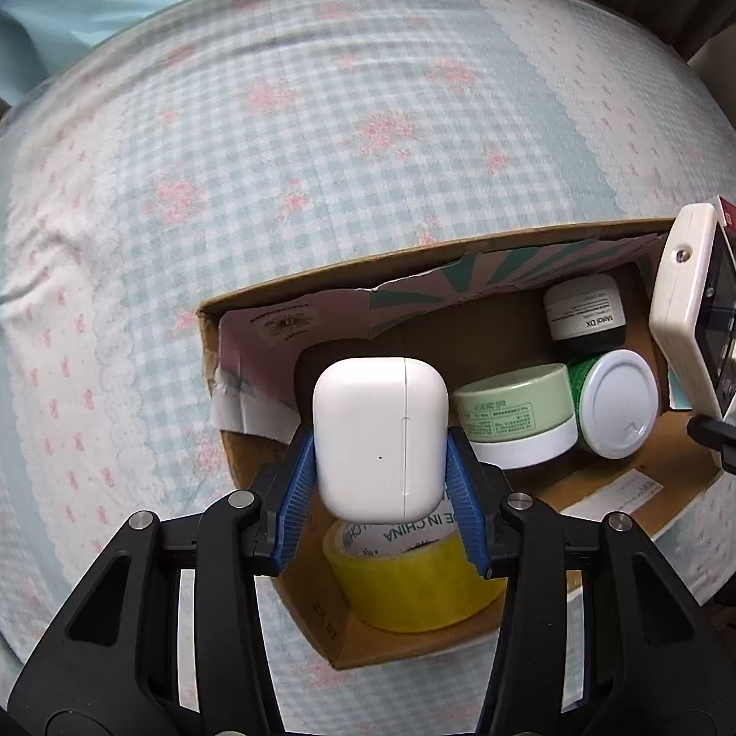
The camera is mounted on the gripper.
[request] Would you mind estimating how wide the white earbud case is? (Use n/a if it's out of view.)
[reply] Around 0.042 m
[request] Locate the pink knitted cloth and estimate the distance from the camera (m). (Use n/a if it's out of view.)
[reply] n/a
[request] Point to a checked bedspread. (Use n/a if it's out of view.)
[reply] 212,170
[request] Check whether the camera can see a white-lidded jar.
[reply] Yep
